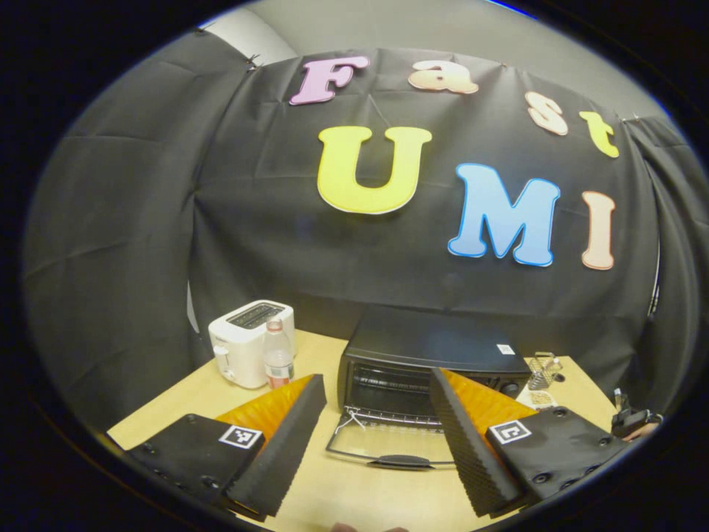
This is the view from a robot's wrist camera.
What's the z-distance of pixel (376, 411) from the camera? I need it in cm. 39.2
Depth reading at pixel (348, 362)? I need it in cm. 37.4
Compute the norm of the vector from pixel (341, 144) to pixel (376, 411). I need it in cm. 81.9
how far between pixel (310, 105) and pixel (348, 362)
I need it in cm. 91.2
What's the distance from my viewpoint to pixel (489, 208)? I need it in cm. 60.1
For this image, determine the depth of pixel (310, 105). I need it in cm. 66.2
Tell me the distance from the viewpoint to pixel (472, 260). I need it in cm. 64.7
